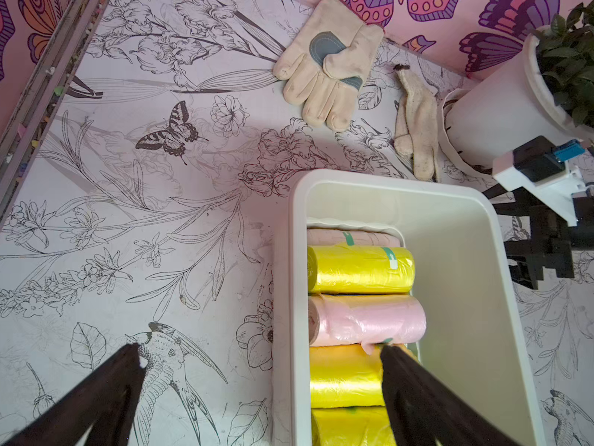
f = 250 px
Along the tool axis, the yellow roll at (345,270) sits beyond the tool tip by 6in.
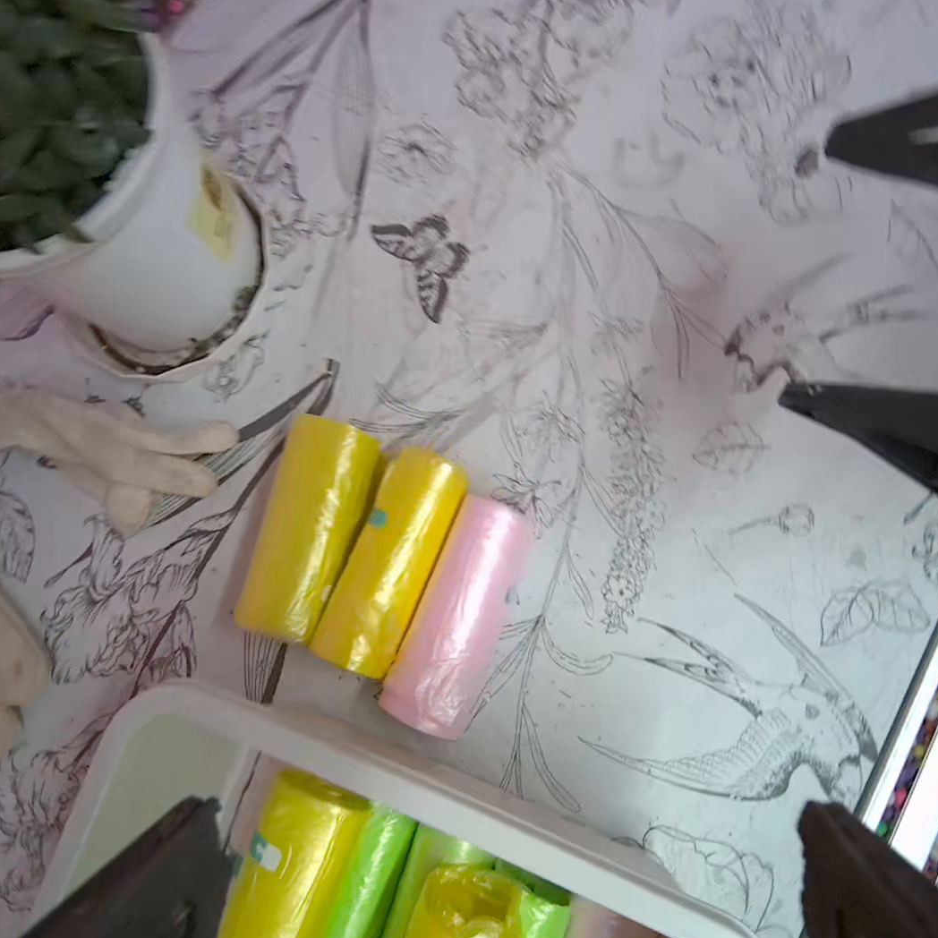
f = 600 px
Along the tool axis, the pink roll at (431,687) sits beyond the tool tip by 8in.
